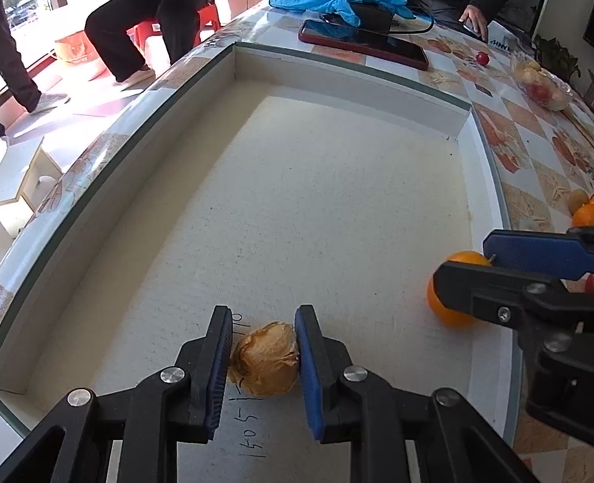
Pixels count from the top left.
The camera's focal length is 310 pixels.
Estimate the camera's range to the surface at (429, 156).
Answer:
21.2 centimeters.
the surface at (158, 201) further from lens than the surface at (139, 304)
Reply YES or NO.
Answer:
YES.
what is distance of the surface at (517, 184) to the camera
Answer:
21.4 centimeters.
